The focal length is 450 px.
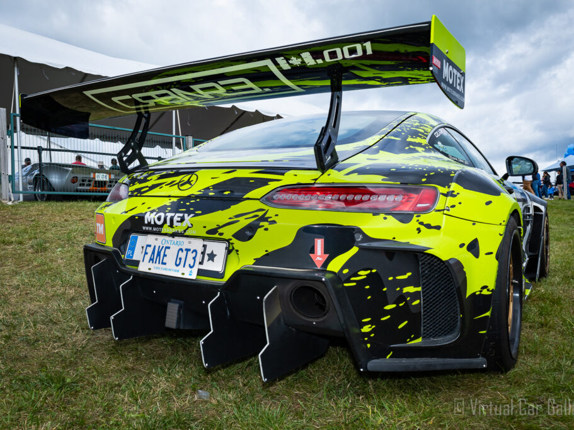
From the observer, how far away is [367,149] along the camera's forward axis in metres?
1.82

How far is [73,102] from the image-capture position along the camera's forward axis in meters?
2.34

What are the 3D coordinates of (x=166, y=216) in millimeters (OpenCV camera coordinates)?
(-501, 5, 1858)

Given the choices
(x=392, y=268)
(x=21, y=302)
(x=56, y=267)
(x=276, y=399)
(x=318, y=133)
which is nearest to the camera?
(x=392, y=268)

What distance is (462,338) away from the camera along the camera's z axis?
1.53 metres

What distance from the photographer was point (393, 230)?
1.46 m

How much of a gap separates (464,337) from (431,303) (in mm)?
166

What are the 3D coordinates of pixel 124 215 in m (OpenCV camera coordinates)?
(-0.73, 0.00, 2.02)

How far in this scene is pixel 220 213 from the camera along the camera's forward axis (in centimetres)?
171

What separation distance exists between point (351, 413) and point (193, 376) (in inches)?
28.4

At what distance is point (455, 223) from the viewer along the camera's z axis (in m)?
1.50

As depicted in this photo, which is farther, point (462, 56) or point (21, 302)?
point (21, 302)

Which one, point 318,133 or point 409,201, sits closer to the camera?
point 409,201

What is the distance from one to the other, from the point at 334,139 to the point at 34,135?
797cm

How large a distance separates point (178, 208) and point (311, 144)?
0.66 meters

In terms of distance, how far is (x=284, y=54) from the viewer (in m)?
1.68

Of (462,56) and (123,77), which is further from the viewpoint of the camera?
(123,77)

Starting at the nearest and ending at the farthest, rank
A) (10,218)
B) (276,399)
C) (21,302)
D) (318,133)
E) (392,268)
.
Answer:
(392,268) → (276,399) → (318,133) → (21,302) → (10,218)

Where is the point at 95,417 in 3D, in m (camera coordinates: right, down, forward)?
(-0.71, 0.75, 1.66)

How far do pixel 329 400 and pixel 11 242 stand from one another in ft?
13.7

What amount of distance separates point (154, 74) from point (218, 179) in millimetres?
589

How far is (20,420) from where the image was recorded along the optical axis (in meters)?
1.63

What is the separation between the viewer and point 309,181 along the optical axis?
1.61 metres
